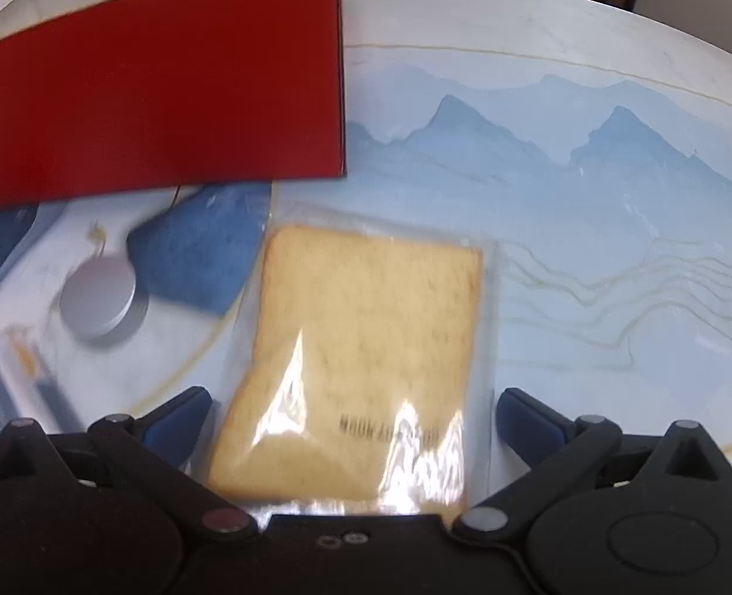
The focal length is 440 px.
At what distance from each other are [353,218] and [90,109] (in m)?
0.129

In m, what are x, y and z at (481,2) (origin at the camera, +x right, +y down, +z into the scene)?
(0.107, -0.270, 0.326)

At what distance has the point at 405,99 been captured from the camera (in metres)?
0.239

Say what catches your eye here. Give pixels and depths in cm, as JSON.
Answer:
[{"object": "bagged bread slice", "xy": [366, 361], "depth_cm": 13.0}]

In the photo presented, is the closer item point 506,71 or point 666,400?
point 666,400

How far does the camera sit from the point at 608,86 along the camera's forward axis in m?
0.268

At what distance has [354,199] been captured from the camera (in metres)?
0.200

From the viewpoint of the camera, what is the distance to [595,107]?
9.87 inches

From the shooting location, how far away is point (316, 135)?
0.584 feet

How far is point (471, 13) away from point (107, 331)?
35.7cm

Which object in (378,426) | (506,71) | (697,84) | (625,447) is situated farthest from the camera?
(697,84)

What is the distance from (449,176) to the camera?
209 mm

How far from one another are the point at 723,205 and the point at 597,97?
0.117 m

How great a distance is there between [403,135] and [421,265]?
0.107m

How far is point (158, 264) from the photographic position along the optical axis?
0.590 feet

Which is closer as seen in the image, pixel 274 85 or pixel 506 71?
pixel 274 85

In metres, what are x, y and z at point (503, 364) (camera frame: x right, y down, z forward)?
(0.053, 0.026, 0.162)

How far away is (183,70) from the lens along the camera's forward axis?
5.48 inches
